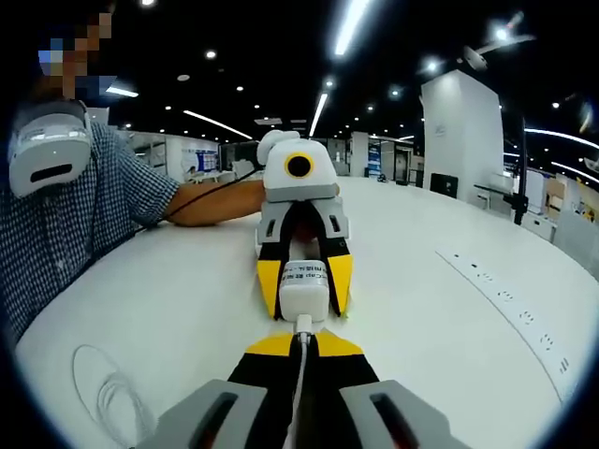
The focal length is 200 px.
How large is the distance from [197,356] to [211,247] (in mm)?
197

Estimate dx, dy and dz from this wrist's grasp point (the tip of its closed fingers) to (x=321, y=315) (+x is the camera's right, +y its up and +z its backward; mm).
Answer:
(2, -2, -6)

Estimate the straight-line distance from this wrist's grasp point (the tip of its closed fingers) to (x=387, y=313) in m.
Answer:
0.07

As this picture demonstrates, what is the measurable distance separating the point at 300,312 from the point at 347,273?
0.05 metres

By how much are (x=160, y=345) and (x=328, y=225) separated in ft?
0.60

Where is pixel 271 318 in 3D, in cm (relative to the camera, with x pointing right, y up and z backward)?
(-2.5, -6.7, -14.9)

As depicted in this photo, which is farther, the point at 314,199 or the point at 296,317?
the point at 314,199

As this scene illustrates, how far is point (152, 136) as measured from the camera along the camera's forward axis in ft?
12.86

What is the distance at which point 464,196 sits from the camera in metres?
1.88

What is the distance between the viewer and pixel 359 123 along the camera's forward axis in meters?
5.53

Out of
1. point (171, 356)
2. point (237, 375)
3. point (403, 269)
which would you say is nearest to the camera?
point (237, 375)

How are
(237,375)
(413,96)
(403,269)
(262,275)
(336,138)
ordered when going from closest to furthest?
(237,375), (262,275), (403,269), (413,96), (336,138)

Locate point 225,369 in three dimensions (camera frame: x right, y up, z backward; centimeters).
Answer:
(-5.0, -8.6, -9.8)

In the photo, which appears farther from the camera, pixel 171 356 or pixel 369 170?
pixel 369 170

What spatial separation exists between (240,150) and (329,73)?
4540 millimetres

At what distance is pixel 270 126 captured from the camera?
5.99 meters

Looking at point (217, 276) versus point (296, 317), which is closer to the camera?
point (296, 317)

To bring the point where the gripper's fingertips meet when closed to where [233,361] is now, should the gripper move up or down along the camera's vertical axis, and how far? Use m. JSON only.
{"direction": "down", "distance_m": 0.028}

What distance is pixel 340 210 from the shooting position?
0.20 metres

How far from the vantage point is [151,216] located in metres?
0.33

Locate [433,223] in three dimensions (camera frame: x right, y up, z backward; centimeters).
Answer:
(31.4, 3.1, -40.2)

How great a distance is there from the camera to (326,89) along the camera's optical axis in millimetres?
3479

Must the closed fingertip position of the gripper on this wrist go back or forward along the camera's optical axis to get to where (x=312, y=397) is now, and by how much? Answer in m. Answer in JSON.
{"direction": "back", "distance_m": 0.052}

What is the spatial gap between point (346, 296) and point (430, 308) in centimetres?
8.5

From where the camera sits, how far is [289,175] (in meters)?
0.19

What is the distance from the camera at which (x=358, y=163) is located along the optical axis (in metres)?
6.29

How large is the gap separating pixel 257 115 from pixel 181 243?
6118mm
